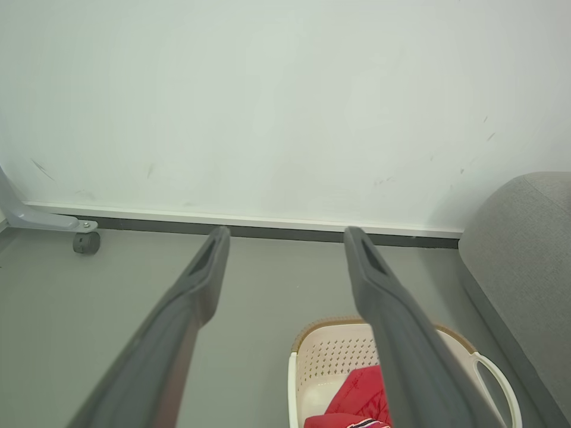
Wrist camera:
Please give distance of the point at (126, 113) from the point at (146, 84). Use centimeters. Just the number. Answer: 7.8
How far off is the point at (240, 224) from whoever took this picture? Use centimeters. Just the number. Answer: 75.8
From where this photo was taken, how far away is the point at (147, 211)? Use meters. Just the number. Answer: 0.734
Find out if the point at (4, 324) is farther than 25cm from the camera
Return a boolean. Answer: True
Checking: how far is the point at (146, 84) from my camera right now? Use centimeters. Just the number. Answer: 57.5
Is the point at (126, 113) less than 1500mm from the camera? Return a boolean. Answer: True
